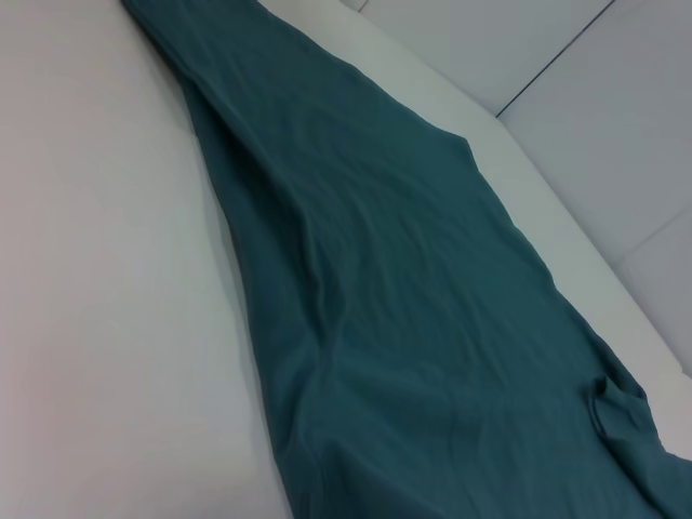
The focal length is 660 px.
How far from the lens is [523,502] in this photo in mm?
355

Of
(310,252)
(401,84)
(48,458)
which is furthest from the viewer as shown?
(401,84)

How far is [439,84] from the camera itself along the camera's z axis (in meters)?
1.092

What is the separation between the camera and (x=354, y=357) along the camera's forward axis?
335mm

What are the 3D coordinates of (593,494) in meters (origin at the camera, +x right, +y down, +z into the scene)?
(0.158, 0.144, 0.414)

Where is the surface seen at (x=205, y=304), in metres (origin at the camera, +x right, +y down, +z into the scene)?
(-0.060, 0.018, 0.298)

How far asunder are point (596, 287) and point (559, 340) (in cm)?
32.1

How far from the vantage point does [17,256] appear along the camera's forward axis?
0.802 ft

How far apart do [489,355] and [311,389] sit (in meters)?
0.204

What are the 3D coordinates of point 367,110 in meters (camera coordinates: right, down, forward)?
(0.029, -0.156, 0.672)

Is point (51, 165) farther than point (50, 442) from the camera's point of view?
Yes

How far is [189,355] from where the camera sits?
0.269 metres

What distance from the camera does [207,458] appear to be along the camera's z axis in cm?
23.9

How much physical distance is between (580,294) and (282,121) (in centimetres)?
45.7

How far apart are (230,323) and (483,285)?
1.018 feet

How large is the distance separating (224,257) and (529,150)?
993mm

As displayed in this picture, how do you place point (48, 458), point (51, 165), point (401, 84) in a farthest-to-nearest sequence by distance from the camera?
point (401, 84) > point (51, 165) > point (48, 458)

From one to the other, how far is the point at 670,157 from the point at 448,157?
1.525ft

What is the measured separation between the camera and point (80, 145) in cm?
31.7

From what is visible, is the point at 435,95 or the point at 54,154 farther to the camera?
the point at 435,95

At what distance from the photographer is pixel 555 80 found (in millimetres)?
1212

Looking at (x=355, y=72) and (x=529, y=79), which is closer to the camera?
(x=355, y=72)

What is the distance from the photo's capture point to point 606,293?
890 millimetres
